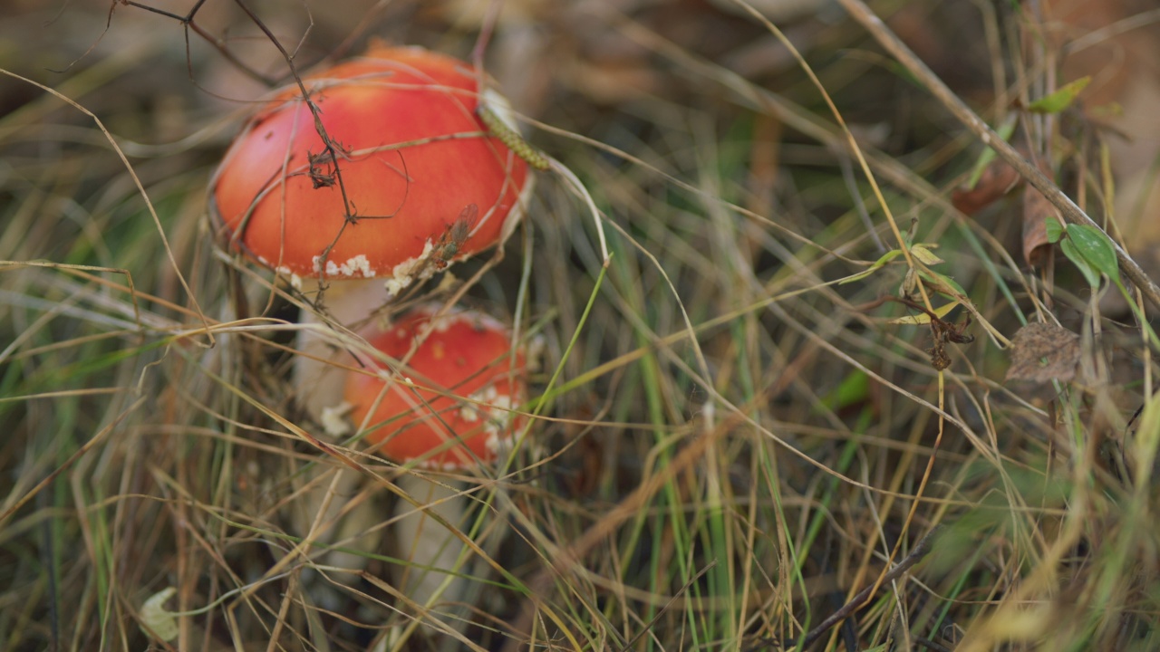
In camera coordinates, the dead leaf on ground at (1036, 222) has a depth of 28.2 cm.
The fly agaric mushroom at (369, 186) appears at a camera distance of 24.7 cm.
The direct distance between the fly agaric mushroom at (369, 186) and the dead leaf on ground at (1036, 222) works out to 21.1 cm.
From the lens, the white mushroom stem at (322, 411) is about 29.8 cm away.
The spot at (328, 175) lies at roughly 24.6 cm from the camera.
